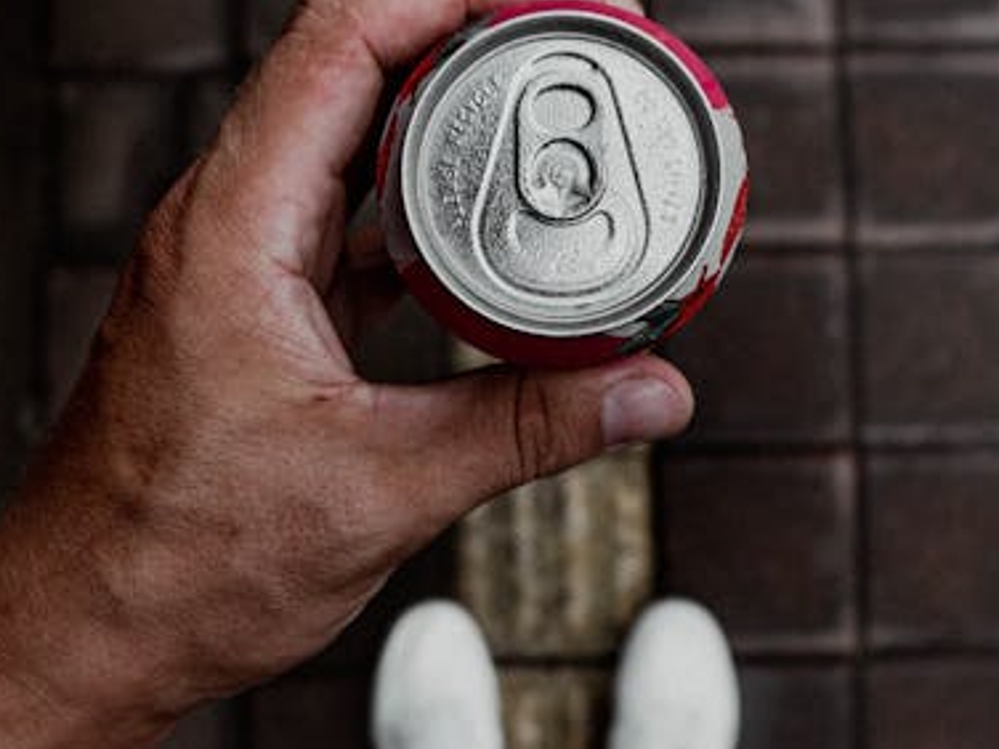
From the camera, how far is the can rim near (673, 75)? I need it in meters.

0.347 meters.

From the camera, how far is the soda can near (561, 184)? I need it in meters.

0.343 meters.

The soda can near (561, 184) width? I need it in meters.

0.063 meters.

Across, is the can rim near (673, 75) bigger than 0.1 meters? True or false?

False.

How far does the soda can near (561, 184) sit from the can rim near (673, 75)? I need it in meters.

0.028 meters.

